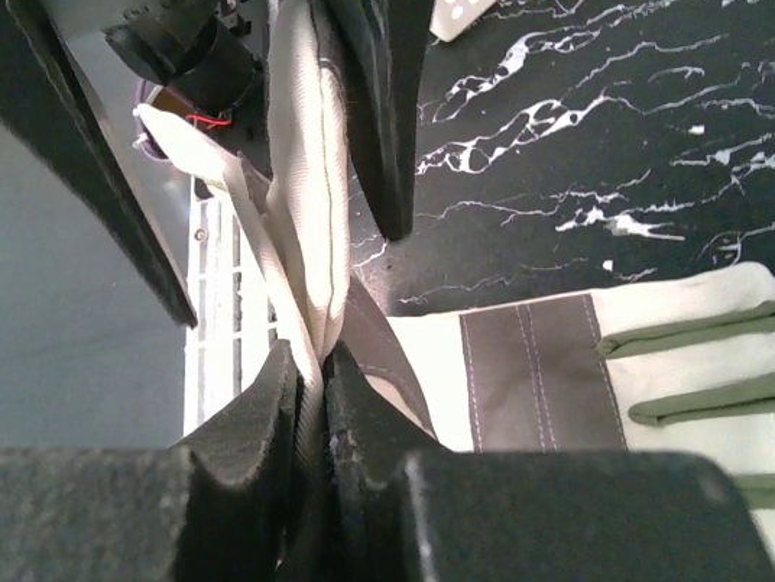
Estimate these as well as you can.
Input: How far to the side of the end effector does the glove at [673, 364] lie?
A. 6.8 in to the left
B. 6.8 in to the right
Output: B
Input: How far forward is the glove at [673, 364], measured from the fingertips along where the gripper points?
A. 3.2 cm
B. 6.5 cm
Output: B
